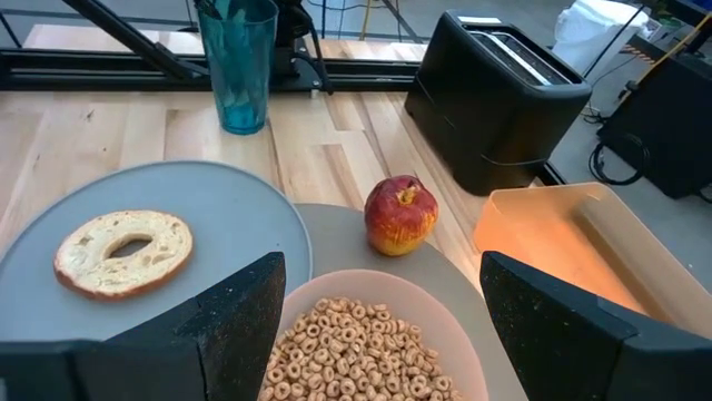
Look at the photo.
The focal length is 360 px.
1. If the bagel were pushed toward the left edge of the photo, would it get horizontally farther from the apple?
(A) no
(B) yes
(B)
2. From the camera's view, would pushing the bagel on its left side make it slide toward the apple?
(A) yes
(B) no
(A)
